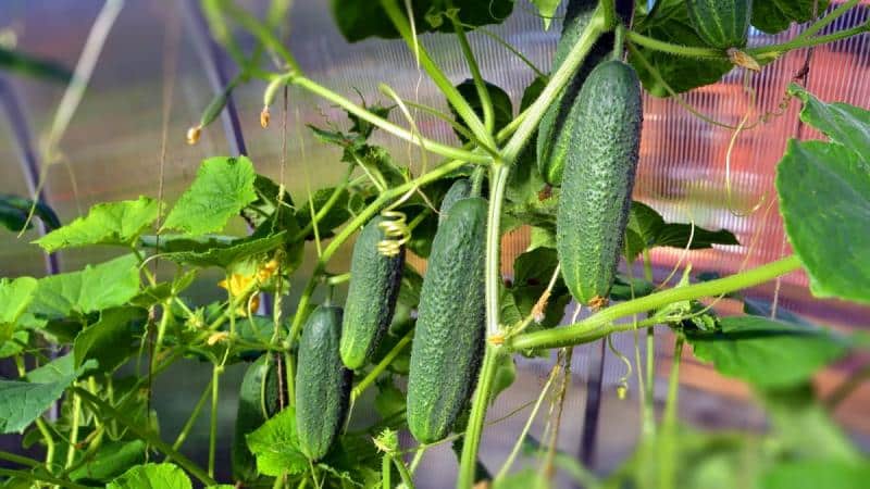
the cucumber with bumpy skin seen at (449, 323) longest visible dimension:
11.0 cm
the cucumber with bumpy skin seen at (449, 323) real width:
2.9 cm
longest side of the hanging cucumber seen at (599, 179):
10.4 cm
